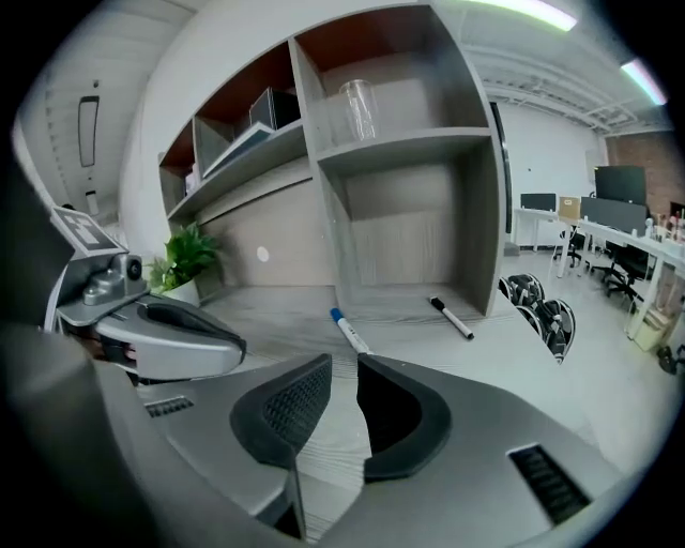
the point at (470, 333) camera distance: 18.2 centimeters.
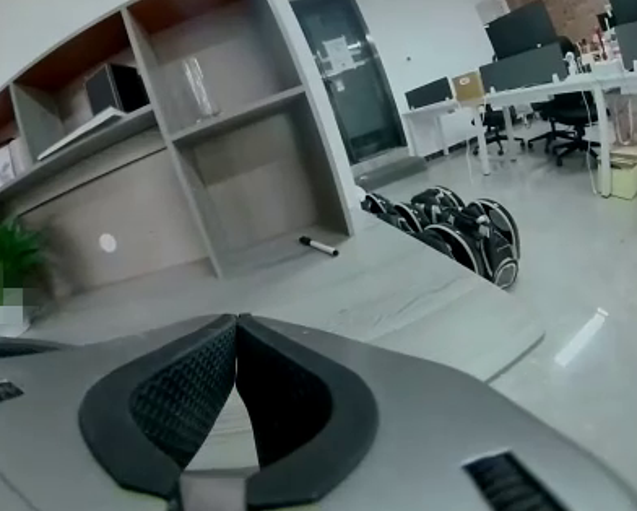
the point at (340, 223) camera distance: 48.6 centimeters.
